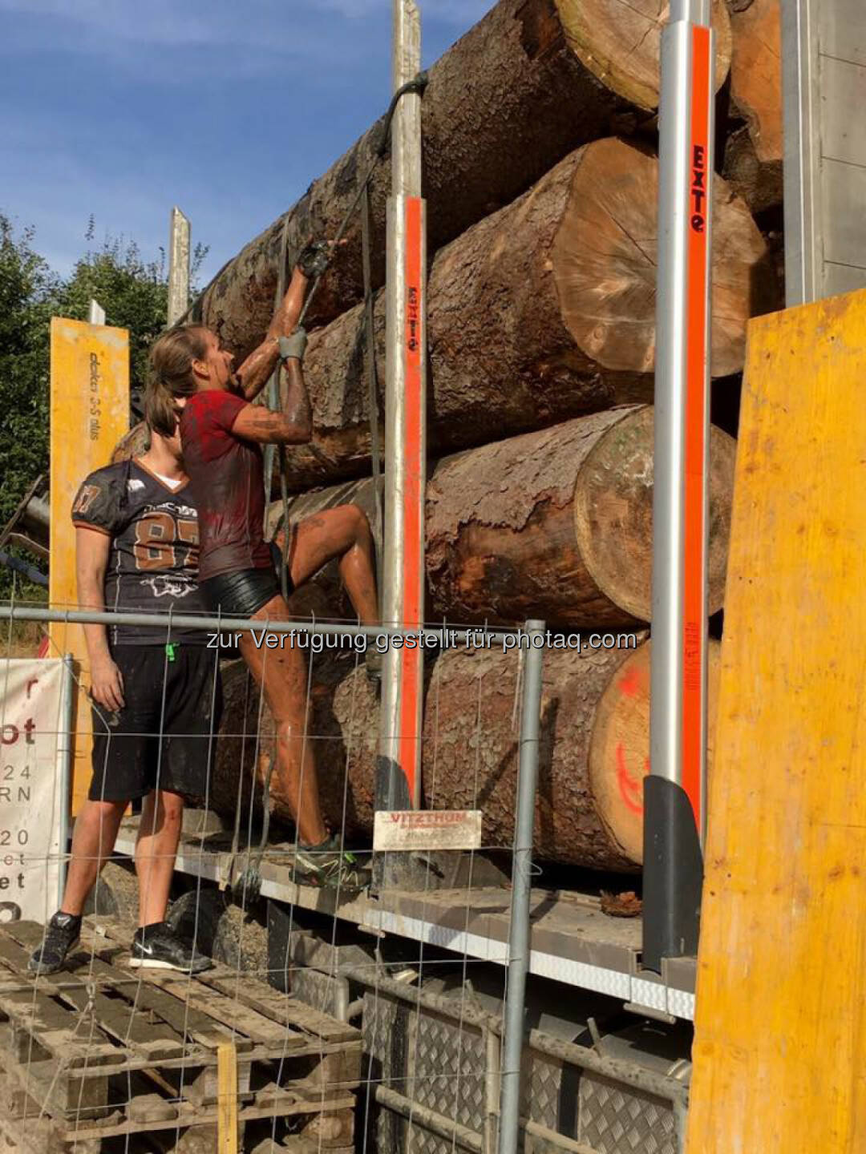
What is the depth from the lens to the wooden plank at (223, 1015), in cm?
409.4
